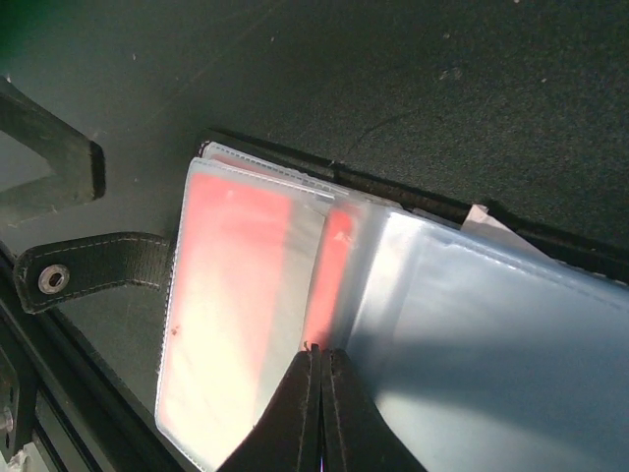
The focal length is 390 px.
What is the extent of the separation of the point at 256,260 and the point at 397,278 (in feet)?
0.131

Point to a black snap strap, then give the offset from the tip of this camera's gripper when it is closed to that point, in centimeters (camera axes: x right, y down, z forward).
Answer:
[88, 270], offset (-7.5, -2.2, 2.9)

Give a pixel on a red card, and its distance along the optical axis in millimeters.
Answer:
(241, 295), 108 millimeters

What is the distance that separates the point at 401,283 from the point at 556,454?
40 mm

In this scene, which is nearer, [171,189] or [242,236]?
[242,236]

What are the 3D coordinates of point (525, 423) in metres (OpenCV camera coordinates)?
(0.039, 0.033, 0.068)

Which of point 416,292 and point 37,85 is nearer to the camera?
point 416,292

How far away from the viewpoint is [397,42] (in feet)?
0.288

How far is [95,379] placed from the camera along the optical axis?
0.645 ft

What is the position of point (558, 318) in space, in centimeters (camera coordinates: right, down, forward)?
(4.2, 1.4, 6.5)

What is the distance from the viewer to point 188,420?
126 mm

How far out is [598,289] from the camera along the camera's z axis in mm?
62

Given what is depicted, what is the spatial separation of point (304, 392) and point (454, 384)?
30mm

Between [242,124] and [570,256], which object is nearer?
[570,256]

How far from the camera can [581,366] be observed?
0.063 meters

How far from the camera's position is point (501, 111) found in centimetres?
7.5

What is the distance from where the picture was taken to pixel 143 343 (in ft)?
0.530

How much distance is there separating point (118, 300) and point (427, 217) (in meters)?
0.148

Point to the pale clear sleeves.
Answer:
(491, 334)

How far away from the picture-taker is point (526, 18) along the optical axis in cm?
7.2
